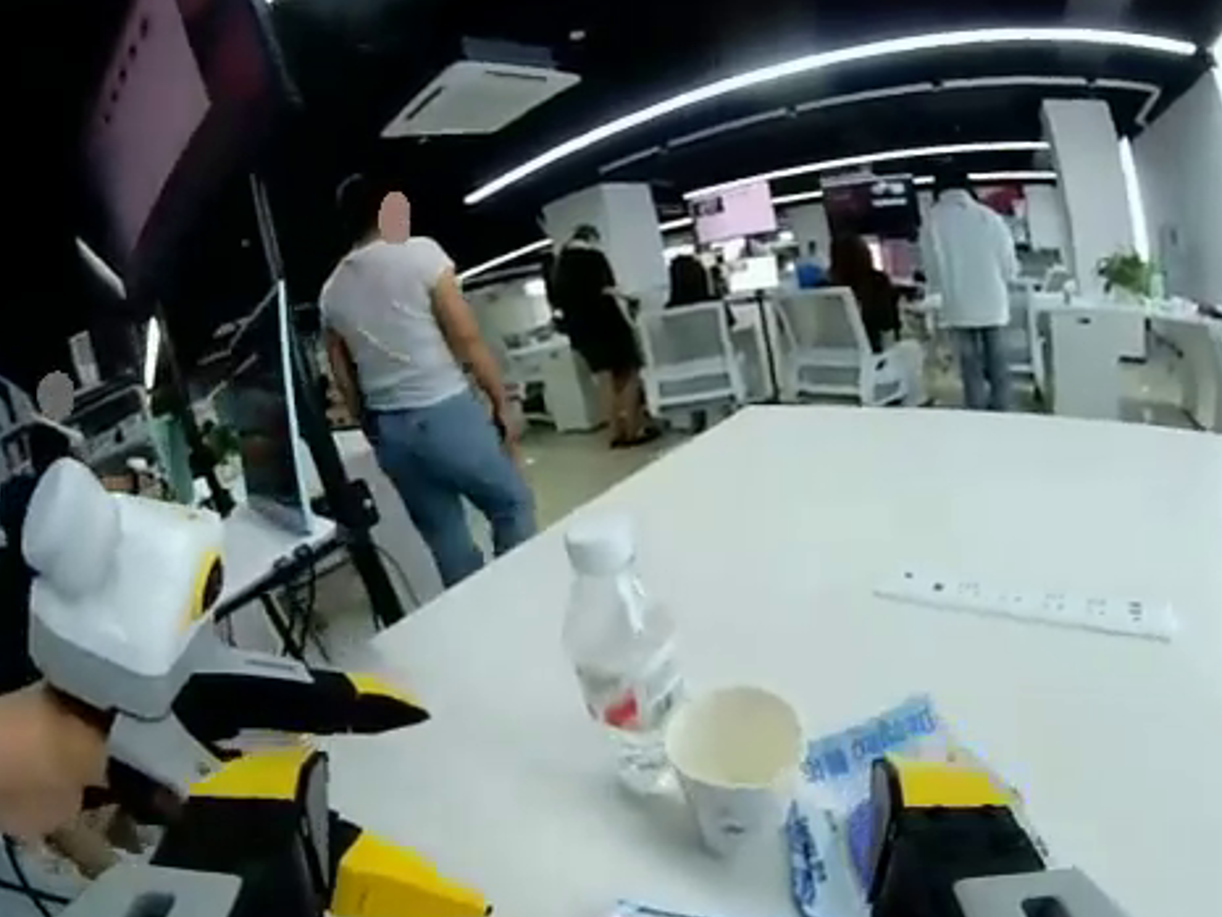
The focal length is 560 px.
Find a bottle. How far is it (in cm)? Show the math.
Pixel: (616, 634)
Edge pixels: (575, 673), (674, 637)
Apparent span = sqrt((674 - 575)^2 + (673 - 637)^2) = 105 px
Real span ≈ 5.6 cm
Distance = focal length * real span / apparent span = 560 * 5.6 / 105 = 29.9 cm
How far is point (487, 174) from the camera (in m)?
4.216
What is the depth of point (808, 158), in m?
4.385
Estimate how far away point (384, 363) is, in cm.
128.8
